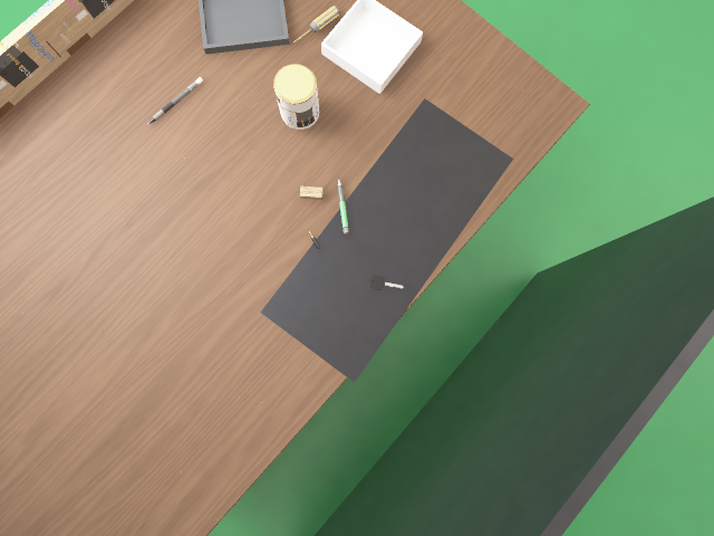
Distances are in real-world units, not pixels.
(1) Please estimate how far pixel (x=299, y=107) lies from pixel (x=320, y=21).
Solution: 23.2 cm.
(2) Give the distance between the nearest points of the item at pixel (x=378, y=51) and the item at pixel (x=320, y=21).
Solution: 2.0 cm.
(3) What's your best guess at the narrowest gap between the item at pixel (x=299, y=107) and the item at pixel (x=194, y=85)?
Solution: 16.1 cm.
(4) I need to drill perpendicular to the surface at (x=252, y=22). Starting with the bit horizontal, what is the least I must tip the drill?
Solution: 90°.
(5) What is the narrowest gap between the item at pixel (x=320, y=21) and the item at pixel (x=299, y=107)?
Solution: 10.5 cm.
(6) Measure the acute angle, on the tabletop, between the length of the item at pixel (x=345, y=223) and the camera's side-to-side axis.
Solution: 82°.
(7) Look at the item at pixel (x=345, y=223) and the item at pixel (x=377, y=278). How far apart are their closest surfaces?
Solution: 9.0 cm.
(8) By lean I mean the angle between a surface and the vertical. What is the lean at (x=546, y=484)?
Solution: 0°.
